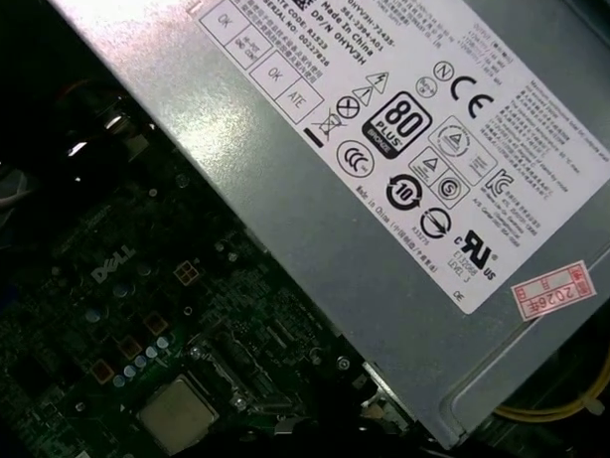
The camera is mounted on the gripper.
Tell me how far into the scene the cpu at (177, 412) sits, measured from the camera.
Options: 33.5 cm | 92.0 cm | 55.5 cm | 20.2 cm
20.2 cm
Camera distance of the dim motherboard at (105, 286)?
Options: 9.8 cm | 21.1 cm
21.1 cm
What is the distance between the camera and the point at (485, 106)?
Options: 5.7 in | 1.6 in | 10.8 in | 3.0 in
3.0 in
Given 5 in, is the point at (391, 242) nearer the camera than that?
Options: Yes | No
Yes
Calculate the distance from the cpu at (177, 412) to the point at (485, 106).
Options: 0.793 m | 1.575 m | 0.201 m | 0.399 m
0.201 m
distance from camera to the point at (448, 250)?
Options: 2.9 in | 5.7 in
2.9 in
